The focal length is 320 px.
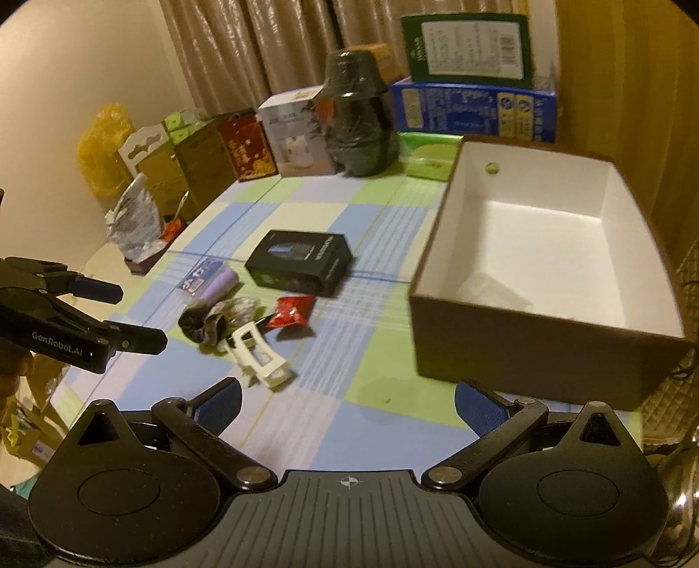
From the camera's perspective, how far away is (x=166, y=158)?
1.107 metres

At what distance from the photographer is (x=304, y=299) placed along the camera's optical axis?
41.2 centimetres

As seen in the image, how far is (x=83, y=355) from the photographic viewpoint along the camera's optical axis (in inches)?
5.22

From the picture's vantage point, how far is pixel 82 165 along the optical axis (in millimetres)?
1158

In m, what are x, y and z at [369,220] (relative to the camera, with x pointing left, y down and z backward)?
(-0.037, -0.135, -0.525)

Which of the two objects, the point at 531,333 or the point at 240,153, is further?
the point at 240,153

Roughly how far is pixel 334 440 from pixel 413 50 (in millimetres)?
561

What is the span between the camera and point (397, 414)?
0.296 metres

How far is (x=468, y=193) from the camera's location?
0.496m

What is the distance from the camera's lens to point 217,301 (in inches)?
17.69

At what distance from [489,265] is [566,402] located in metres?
0.206

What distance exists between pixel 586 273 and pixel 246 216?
0.610m

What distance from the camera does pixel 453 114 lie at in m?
0.458

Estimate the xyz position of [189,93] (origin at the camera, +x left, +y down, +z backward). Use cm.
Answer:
(100.9, -133.8, -160.2)

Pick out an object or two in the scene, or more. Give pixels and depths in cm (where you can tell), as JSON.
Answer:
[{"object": "dark crumpled bag", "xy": [214, 321], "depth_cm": 37.4}, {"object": "white plastic clip", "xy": [260, 356]}, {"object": "purple tube", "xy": [219, 284], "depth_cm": 45.4}, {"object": "red packet", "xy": [292, 311], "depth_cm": 38.2}, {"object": "black box", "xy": [299, 261], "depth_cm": 42.1}]

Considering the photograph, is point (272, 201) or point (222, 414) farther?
point (272, 201)

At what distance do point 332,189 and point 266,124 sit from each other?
0.695ft

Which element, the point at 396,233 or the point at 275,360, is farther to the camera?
the point at 396,233
